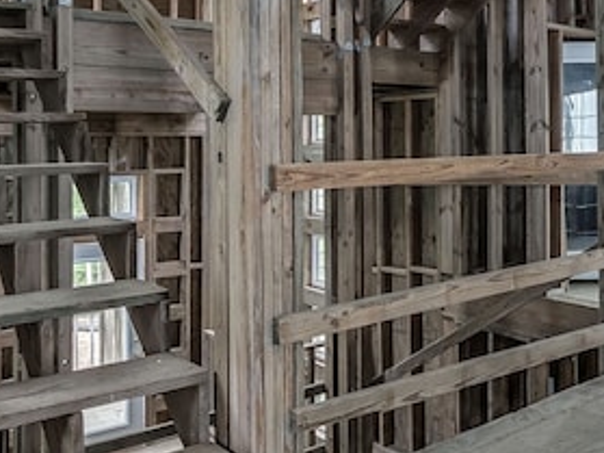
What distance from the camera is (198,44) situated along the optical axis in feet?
13.6

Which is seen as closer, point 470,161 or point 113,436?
point 470,161

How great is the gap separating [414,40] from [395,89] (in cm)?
52

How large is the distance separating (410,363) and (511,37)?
286cm

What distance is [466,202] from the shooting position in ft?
19.1

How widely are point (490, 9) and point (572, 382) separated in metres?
2.74

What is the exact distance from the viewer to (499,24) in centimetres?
559

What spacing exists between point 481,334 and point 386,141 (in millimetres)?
1710

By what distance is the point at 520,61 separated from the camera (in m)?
5.71

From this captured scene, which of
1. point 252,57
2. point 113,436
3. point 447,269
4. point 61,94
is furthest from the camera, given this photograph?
point 113,436

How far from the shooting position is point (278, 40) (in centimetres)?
215

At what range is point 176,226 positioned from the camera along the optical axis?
751 centimetres

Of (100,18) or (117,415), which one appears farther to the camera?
(117,415)

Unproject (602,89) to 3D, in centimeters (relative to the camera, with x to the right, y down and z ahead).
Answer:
(145, -66, 358)

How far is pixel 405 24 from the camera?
5238mm

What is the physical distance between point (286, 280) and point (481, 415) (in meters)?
4.20

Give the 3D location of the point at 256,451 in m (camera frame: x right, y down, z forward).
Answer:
(-0.13, 0.63, 2.21)

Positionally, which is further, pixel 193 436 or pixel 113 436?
pixel 113 436

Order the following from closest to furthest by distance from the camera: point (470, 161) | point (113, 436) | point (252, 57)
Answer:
1. point (252, 57)
2. point (470, 161)
3. point (113, 436)

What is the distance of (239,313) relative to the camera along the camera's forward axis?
221 cm

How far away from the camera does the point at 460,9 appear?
525cm

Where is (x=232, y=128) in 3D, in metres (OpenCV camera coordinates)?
(-0.20, -0.29, 2.17)

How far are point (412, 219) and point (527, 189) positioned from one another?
0.91 metres
